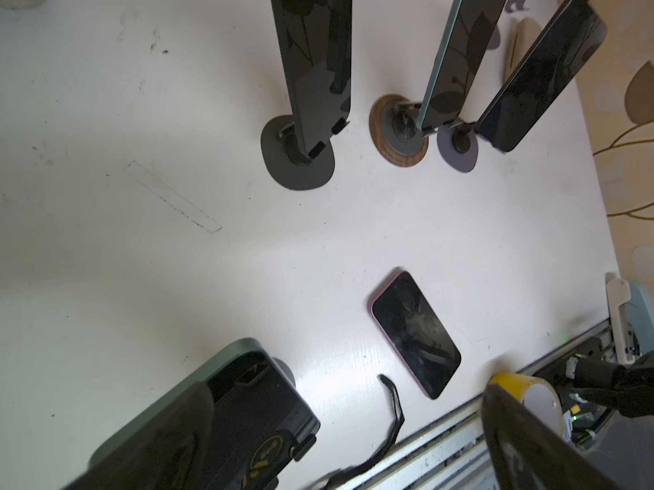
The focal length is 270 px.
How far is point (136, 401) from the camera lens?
233 millimetres

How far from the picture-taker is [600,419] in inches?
17.09

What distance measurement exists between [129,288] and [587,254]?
702mm

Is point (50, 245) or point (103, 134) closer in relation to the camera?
point (50, 245)

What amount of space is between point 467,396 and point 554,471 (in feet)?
1.13

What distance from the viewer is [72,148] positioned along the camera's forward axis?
240mm

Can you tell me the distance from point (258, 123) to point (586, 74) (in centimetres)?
75.6

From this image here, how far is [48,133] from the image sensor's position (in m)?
0.24

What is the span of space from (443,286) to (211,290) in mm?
278

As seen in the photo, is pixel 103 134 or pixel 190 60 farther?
pixel 190 60

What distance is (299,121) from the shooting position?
0.21m

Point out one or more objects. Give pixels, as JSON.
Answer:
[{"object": "phone", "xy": [244, 402]}]

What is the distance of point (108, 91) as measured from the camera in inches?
9.98

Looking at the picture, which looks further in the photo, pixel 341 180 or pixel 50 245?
pixel 341 180

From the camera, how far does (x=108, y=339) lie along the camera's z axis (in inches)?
9.13

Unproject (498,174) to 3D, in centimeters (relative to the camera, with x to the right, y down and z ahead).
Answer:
(27.7, -10.5, 42.0)

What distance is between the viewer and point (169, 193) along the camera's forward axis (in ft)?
0.85

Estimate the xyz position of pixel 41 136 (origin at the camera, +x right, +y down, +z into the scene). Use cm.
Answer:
(-22.5, -8.1, 23.4)
